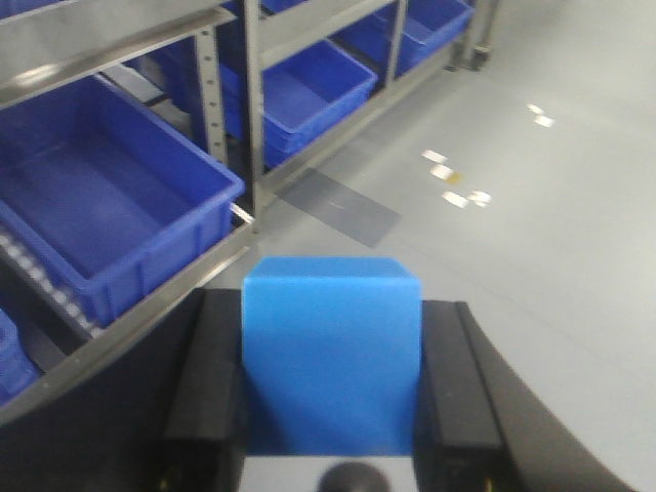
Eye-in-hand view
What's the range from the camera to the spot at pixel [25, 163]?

approx. 47.9 inches

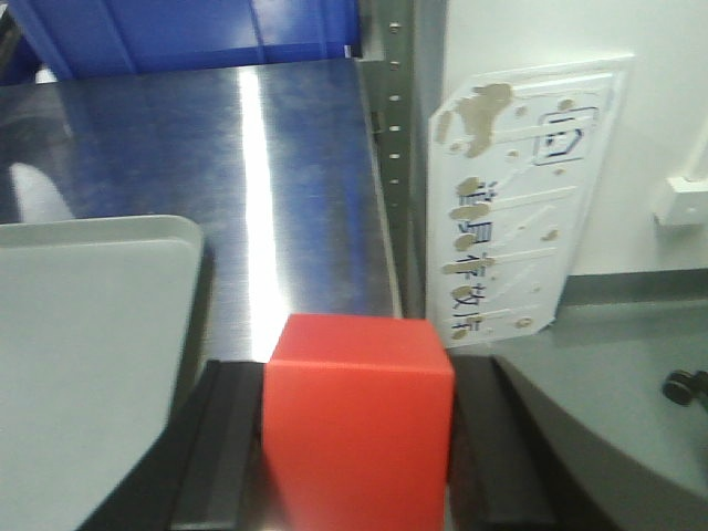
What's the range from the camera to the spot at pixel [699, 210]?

approx. 40.2 inches

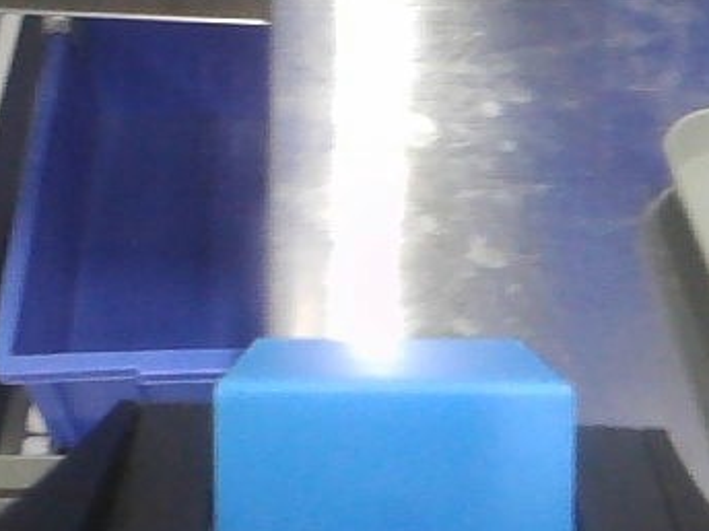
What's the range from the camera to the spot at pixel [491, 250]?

approx. 13.7 inches

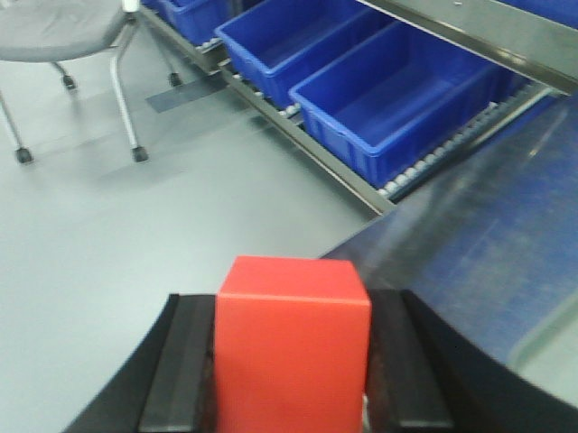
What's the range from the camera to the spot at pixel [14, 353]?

approx. 45.2 inches

